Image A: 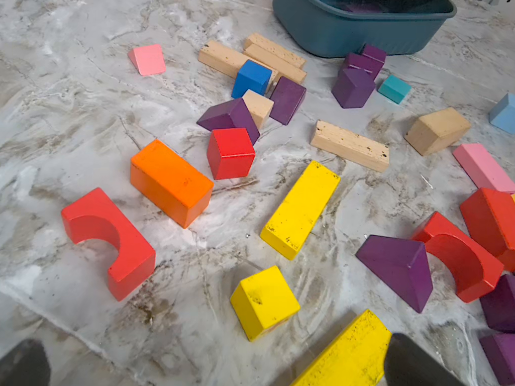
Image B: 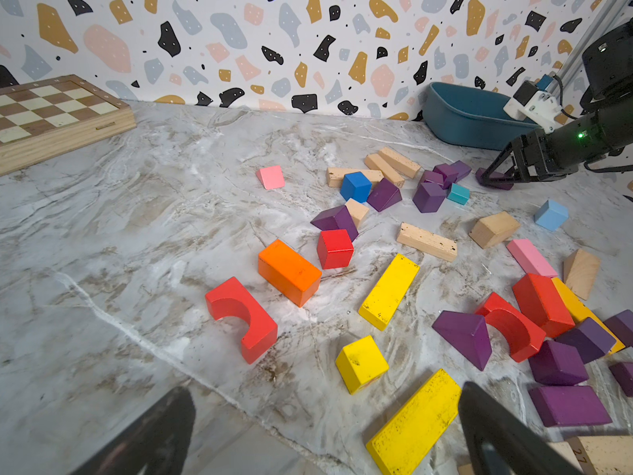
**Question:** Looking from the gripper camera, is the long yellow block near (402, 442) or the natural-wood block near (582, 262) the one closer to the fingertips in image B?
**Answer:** the long yellow block

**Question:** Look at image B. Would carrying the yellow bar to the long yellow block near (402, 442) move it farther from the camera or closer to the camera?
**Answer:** closer

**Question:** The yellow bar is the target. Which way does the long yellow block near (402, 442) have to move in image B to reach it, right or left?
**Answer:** right

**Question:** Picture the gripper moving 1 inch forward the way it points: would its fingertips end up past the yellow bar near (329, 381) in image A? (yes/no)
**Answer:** no

